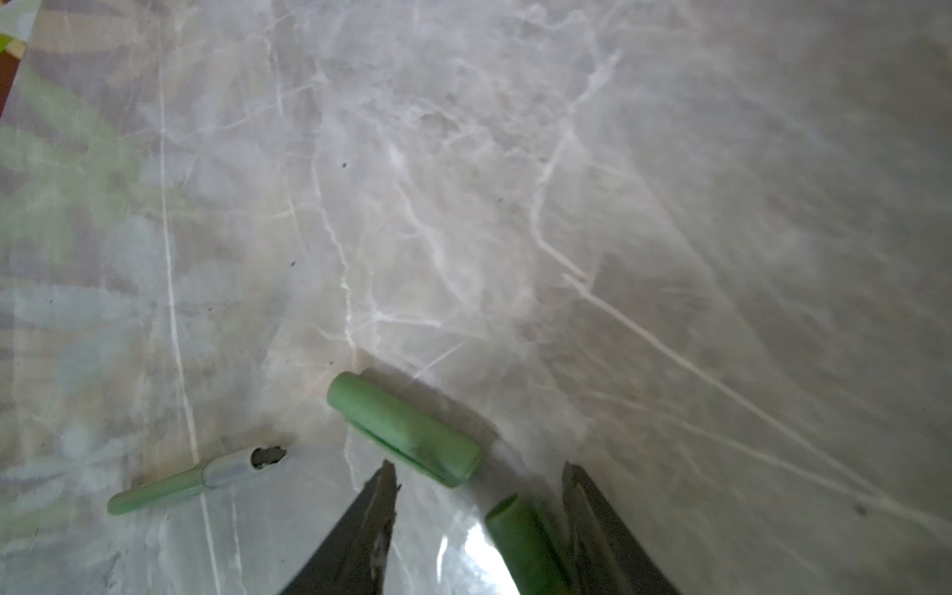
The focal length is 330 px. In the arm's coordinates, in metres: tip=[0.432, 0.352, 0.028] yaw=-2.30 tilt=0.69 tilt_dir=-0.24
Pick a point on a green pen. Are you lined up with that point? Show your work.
Green pen: pixel (213, 474)
Going straight down, the gripper lands at: (487, 470)
Offset right in the image: about -0.120 m
Offset up in the image: about -0.012 m
Image right, in the arm's axes = (cos(yaw), sin(yaw)) = (cos(-2.30), sin(-2.30)) = (-0.666, -0.746)
Image up, in the arm's axes = (-sin(yaw), cos(yaw)) = (0.746, -0.666)
Move = offset right * image right + offset up * image up = -0.120 * (-0.666, -0.746) + (-0.012) * (0.746, -0.666) = (0.071, 0.098) m
Target = tip + move = (0.432, 0.352) + (0.071, 0.098) = (0.503, 0.450) m
Distance to move = sqrt(0.071^2 + 0.098^2) = 0.121 m
Lined up (within 0.02 m)? 0.121 >= 0.02, so no
